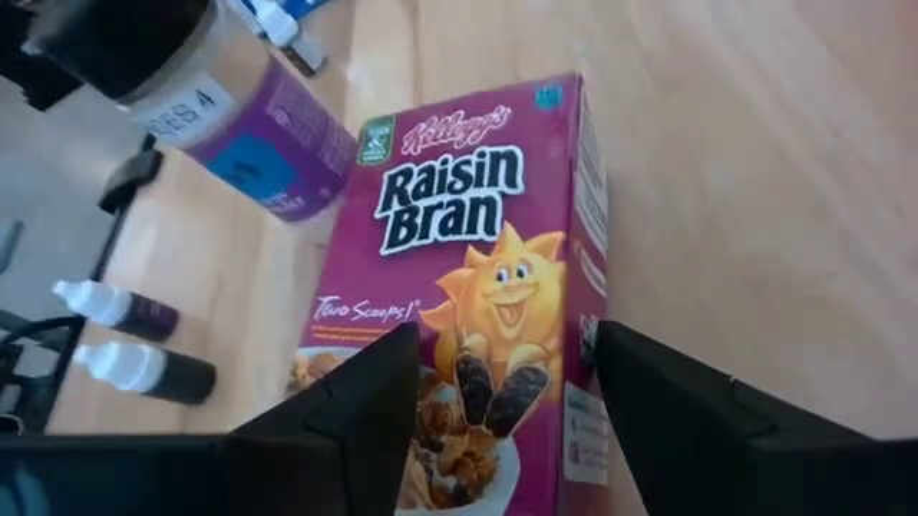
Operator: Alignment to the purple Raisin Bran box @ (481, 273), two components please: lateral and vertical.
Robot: 6 millimetres left / 16 millimetres up
